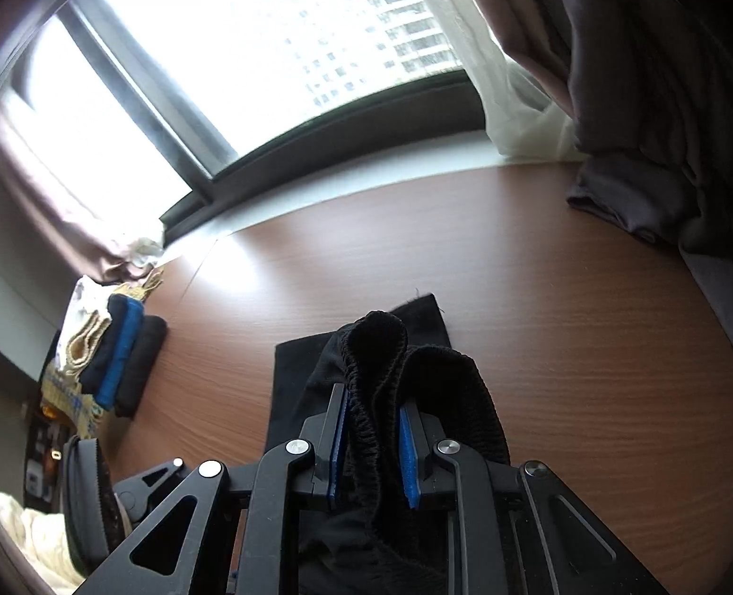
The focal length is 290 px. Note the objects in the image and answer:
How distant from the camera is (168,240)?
2.584 ft

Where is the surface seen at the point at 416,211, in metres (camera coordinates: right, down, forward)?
(0.054, -0.092, 0.304)

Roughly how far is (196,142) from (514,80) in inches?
24.90

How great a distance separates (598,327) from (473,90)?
34.2 centimetres

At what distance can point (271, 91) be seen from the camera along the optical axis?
0.42m

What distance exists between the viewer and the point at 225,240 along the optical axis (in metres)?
0.52

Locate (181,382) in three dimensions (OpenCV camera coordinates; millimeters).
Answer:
(-257, 114, 334)

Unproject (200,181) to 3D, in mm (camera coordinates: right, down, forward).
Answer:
(-394, -279, 577)

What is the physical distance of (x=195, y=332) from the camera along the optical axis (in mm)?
382

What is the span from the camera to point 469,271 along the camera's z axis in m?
0.23

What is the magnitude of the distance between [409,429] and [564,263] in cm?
19.4

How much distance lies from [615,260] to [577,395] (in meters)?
0.12

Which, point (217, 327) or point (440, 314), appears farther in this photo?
point (217, 327)

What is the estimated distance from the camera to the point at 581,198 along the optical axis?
0.682ft

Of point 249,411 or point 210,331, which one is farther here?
point 210,331

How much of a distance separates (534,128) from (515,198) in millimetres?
99

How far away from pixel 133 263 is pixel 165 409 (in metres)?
0.68

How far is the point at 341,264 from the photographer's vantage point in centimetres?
30.9

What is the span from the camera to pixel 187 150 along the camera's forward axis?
0.51m

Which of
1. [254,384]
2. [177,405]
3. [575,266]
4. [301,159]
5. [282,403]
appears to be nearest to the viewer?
[575,266]

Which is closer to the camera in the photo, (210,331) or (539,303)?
(539,303)

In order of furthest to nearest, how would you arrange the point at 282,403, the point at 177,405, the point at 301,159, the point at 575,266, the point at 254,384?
1. the point at 301,159
2. the point at 177,405
3. the point at 254,384
4. the point at 282,403
5. the point at 575,266

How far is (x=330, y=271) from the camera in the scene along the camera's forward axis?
0.31m
